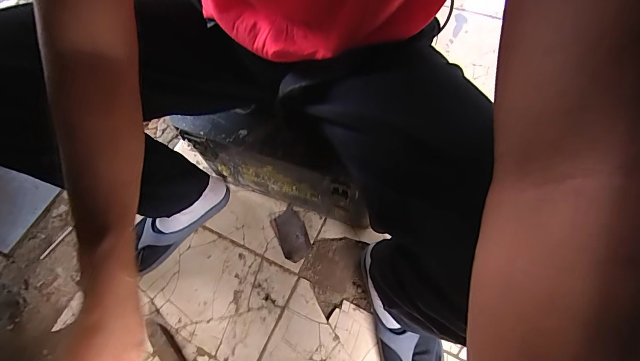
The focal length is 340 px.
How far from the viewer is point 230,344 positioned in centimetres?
60.3

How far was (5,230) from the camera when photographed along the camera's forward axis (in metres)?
0.708

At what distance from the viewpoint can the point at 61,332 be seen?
63.5cm

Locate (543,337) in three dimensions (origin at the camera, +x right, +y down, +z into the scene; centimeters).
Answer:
(8.8, 6.1, 13.7)

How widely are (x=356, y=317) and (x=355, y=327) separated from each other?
0.054 feet

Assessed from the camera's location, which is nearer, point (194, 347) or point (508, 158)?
point (508, 158)

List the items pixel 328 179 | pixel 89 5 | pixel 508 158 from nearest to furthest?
1. pixel 508 158
2. pixel 89 5
3. pixel 328 179

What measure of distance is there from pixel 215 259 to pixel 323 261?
213 millimetres

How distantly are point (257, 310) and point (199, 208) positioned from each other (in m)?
0.216

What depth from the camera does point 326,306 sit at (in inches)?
24.63

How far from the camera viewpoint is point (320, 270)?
65.1 cm

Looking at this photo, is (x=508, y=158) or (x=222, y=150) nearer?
(x=508, y=158)

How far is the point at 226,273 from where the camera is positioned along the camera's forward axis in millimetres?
653

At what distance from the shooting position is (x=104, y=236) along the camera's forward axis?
31.4 centimetres

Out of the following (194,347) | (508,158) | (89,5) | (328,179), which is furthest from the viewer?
(194,347)

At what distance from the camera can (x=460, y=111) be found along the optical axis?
0.314 m

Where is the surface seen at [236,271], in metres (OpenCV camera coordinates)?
(-0.161, 0.174, 0.654)

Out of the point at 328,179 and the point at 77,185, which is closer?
the point at 77,185

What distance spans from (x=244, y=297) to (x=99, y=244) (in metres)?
0.360

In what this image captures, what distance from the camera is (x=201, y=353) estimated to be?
0.600 m

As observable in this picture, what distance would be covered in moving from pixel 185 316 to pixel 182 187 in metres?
0.240

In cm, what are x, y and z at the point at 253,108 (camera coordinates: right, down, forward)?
(-11.0, -11.8, 54.6)

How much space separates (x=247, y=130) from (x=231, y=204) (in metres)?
0.227
